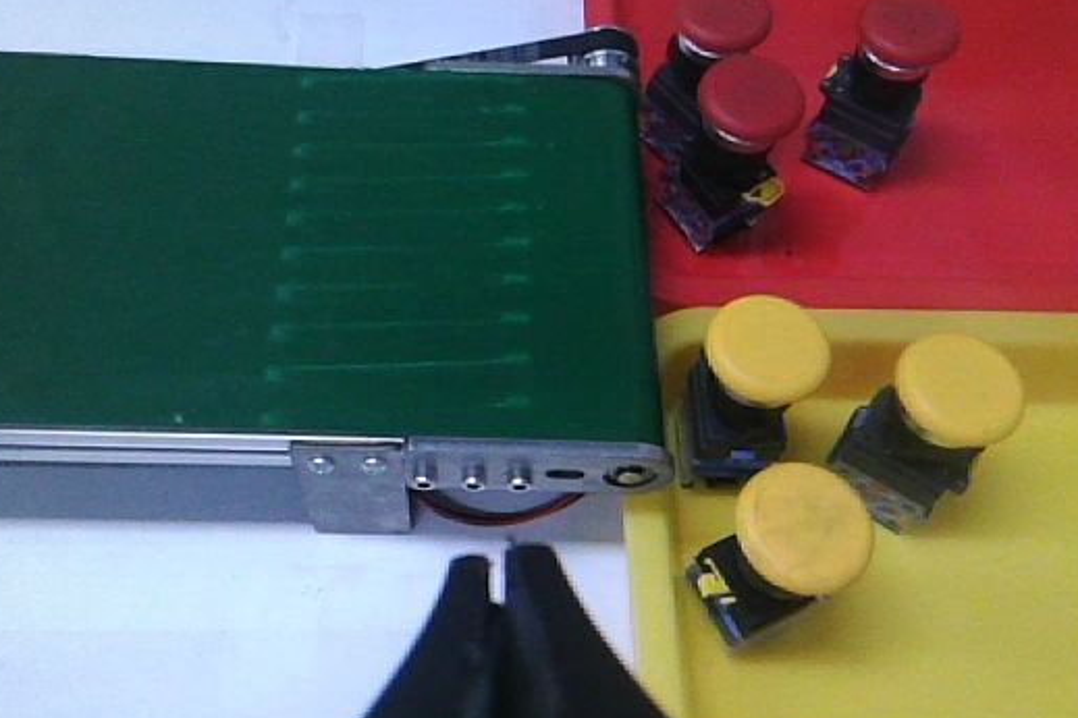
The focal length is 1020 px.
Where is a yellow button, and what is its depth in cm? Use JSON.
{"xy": [802, 521], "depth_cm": 28.3}
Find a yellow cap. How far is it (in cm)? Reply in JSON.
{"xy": [960, 391], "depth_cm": 30.5}
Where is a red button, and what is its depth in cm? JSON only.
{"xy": [723, 13], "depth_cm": 38.5}
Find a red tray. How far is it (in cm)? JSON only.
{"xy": [1020, 200], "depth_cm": 44.2}
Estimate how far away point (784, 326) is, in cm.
31.5
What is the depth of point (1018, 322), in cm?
37.5
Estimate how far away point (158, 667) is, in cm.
33.2
